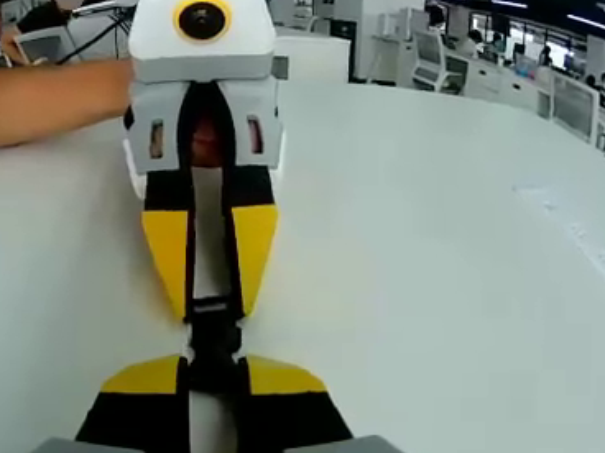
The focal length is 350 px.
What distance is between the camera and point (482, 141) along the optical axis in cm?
44.6

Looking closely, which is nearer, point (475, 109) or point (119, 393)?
point (119, 393)

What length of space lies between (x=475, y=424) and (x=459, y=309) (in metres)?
0.07

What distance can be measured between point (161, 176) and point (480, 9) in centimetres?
611.2

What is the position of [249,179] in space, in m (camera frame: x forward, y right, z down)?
(0.171, -0.027, -0.024)

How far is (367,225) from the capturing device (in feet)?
0.77

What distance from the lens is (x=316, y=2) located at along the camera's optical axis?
5011 mm

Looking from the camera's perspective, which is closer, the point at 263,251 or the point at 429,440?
the point at 429,440

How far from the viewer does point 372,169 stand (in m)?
0.31

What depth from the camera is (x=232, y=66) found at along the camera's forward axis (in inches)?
5.85

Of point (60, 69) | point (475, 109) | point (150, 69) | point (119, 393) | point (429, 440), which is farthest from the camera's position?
point (475, 109)

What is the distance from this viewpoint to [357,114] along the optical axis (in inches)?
18.50

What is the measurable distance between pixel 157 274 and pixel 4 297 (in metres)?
0.09

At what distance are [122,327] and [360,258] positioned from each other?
0.14m

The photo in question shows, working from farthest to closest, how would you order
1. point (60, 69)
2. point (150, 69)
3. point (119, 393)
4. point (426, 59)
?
point (426, 59) > point (60, 69) > point (150, 69) > point (119, 393)

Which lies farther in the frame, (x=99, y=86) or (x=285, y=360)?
(x=99, y=86)

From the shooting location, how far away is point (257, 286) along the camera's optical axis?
0.512 feet

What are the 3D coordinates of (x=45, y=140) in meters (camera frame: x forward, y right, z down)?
(0.321, -0.303, -0.104)

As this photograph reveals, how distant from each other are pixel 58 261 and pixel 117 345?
0.258 feet

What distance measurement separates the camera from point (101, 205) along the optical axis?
0.722 feet

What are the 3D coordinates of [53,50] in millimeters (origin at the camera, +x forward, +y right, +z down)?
(1025, -1000, -753)

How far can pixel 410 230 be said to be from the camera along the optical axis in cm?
23.5
